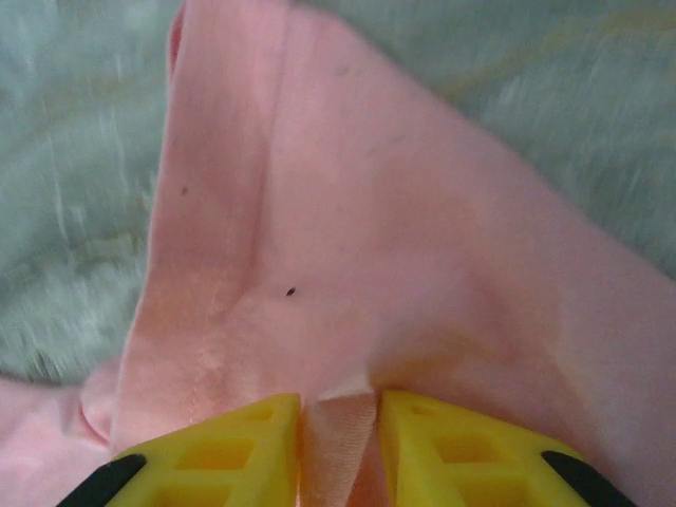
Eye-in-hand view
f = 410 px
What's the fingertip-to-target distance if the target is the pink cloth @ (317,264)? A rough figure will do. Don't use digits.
Thirty-four millimetres
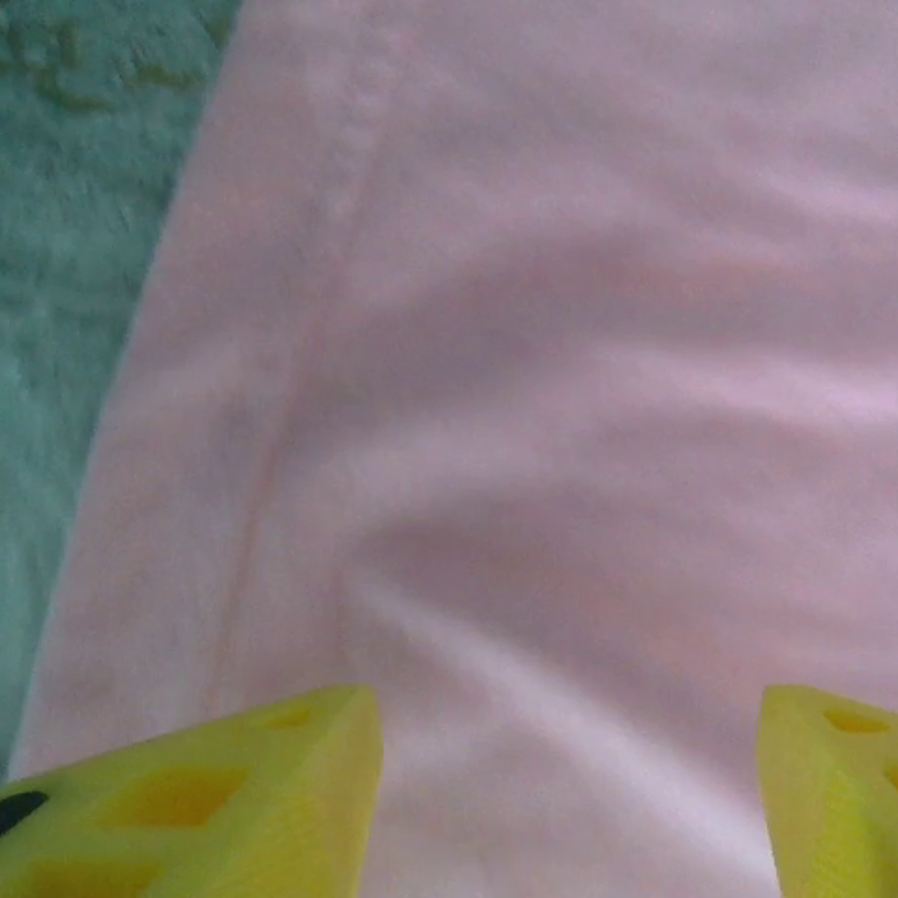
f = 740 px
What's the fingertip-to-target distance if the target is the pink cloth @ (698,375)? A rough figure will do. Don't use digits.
Sixty-four millimetres
